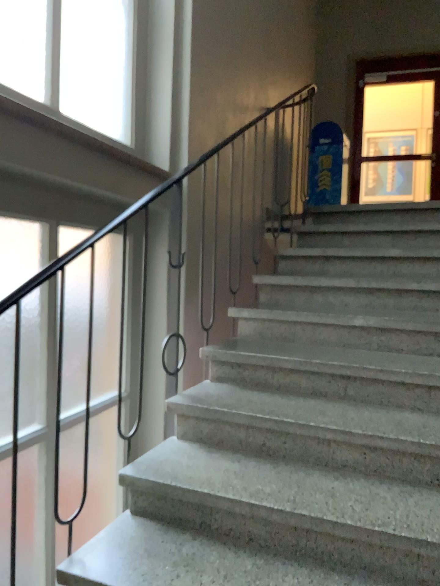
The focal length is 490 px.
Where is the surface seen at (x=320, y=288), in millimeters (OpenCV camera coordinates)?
(554, 10, 2689)

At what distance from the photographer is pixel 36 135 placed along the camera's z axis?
5.32 ft

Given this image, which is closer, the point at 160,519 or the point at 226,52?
the point at 160,519

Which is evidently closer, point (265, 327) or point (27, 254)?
point (27, 254)

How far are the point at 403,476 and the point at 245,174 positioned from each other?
74.8 inches

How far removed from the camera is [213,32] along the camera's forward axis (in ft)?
9.84

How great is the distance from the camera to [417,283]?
8.17ft

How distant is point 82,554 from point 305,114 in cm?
358

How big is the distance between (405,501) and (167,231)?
1703 mm

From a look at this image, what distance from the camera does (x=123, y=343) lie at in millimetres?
1769

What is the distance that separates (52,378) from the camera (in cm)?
191

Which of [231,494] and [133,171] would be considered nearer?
[231,494]

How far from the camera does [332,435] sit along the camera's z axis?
1713 millimetres

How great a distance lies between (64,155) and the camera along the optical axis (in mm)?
1786

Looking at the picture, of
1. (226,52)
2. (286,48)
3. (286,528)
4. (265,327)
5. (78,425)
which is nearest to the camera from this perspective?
(286,528)

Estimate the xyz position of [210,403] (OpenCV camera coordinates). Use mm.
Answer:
(-32, 456, 1935)

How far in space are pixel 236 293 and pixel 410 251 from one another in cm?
104

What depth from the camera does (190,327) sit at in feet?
9.39

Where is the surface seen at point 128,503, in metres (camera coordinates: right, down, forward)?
(-0.31, 0.75, 1.71)

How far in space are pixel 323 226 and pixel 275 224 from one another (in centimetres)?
32

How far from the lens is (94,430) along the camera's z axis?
7.12ft

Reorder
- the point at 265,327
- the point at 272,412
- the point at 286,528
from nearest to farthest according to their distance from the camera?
the point at 286,528 < the point at 272,412 < the point at 265,327

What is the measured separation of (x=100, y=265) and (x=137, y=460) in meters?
0.71
